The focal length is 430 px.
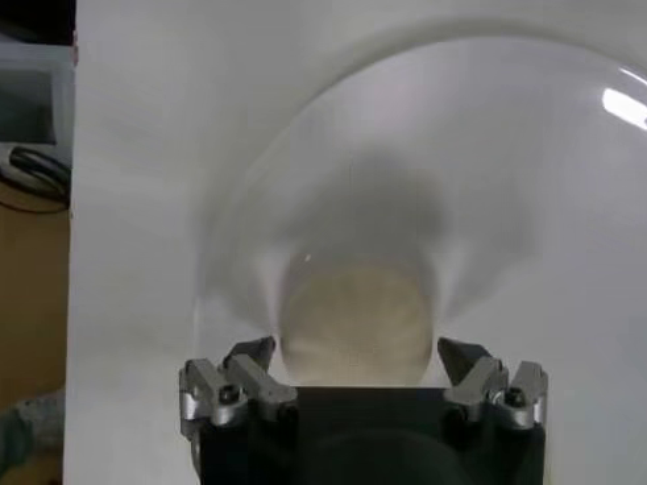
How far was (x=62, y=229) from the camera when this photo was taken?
0.937 m

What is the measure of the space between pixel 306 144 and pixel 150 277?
11.6 cm

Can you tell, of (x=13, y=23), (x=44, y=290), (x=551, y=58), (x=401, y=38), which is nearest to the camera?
(x=551, y=58)

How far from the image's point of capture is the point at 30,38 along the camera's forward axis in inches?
28.40

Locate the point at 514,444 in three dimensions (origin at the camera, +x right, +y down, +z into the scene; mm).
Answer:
(63, 66, 138)

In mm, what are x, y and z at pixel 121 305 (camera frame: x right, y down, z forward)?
(-115, 36, 249)

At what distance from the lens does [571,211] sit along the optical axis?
0.241 m

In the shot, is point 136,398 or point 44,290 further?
point 44,290

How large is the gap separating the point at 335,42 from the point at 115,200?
0.153 metres

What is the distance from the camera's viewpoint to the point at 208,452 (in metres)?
0.134

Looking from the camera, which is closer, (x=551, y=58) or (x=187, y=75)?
(x=551, y=58)

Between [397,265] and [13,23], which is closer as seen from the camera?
[397,265]

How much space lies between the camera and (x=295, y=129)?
22.2 cm

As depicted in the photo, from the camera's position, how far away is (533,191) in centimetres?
24.0

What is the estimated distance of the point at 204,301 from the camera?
0.232 m

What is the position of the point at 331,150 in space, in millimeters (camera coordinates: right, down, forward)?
(4, -49, 229)

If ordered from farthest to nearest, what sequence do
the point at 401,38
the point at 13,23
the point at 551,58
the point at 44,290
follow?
the point at 44,290, the point at 13,23, the point at 401,38, the point at 551,58

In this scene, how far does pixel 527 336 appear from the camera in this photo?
0.806ft

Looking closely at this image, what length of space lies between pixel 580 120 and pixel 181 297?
0.797 ft

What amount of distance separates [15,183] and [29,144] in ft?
0.388

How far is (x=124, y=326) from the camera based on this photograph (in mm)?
249

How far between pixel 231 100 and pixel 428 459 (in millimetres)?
204

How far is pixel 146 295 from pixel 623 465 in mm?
297
